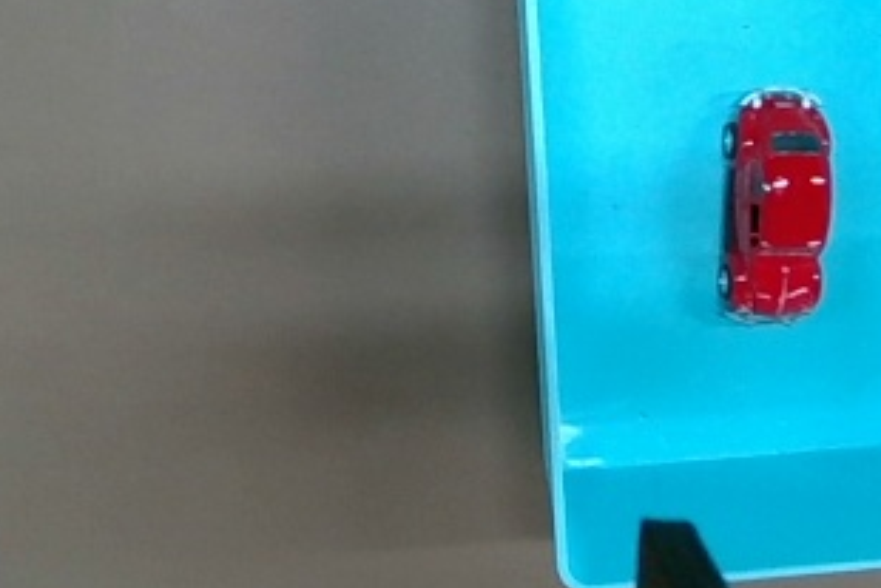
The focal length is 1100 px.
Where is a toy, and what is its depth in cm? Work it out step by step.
Pixel: (777, 143)
Endpoints: (771, 320), (780, 90)
Size in the image = sqrt((780 - 771)^2 + (320 - 90)^2) = 230 px
Physical size: about 11.0 cm
Distance = focal length * physical size / size in the image = 1100 * 11.0 / 230 = 52.6 cm
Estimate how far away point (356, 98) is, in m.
0.54
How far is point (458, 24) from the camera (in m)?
0.53
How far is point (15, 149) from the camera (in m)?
0.54
